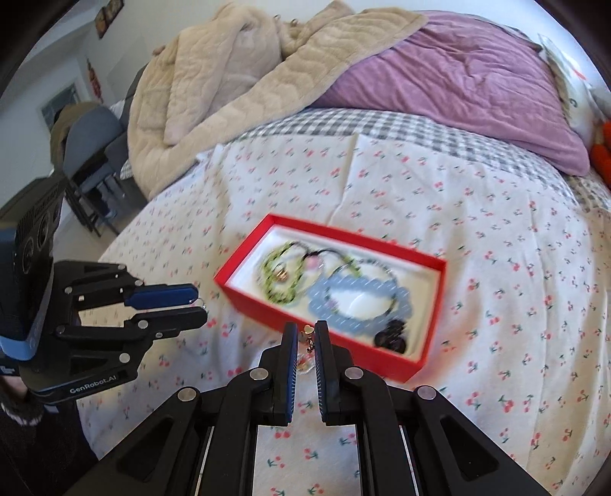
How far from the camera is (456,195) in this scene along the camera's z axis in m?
0.264

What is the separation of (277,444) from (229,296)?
0.139m

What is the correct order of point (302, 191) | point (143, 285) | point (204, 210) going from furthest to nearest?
point (204, 210)
point (302, 191)
point (143, 285)

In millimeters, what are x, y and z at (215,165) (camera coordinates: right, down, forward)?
(-199, -225, 453)

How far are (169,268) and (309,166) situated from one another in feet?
0.867

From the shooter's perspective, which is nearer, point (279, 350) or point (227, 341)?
point (279, 350)

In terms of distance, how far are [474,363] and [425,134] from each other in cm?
37.9

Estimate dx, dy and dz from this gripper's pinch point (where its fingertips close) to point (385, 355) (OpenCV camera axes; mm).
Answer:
(48, 18, 5)

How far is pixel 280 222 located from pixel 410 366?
0.177m

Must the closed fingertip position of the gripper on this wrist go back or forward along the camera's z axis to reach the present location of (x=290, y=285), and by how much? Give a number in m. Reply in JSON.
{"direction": "forward", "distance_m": 0.070}

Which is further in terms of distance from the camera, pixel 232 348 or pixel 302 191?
pixel 302 191

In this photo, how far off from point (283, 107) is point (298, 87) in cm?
7.5

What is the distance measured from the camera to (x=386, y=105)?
1.414ft

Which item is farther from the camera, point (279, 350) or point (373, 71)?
point (373, 71)

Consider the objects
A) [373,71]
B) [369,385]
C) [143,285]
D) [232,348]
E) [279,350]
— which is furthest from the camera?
[373,71]

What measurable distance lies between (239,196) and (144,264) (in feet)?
0.645

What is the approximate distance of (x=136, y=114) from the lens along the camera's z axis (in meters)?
0.550

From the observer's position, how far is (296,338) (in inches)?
4.16

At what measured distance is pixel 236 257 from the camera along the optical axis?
21.2 centimetres

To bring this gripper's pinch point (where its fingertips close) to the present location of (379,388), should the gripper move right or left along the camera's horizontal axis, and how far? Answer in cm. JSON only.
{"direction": "right", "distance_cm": 2.3}

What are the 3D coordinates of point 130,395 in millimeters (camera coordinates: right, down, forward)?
(-202, 146, 183)

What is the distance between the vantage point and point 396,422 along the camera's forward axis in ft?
0.176

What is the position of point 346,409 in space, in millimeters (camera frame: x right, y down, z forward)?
(13, 46, 66)

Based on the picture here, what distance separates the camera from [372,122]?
0.373 metres

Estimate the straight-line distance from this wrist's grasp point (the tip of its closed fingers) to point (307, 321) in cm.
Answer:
2.9

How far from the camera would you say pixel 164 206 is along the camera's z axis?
0.439m

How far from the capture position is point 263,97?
1.615 ft
